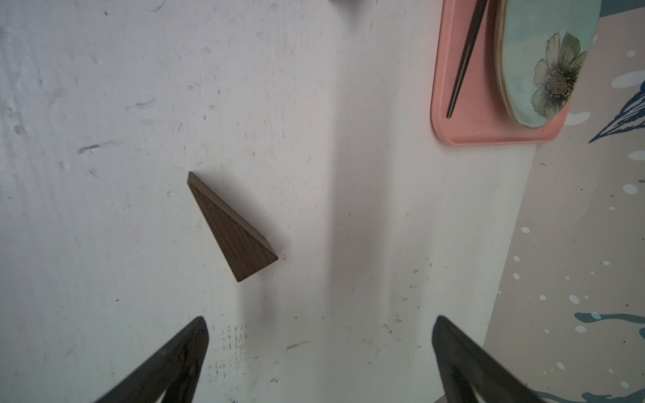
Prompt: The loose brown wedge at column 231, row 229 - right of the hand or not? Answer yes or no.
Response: no

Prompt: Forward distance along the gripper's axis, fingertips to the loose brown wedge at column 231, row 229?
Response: approximately 0.038 m

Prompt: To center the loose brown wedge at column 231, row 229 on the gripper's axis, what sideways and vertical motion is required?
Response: left 0.048 m, then up 0.021 m

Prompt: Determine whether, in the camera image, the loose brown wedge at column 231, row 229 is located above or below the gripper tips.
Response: above

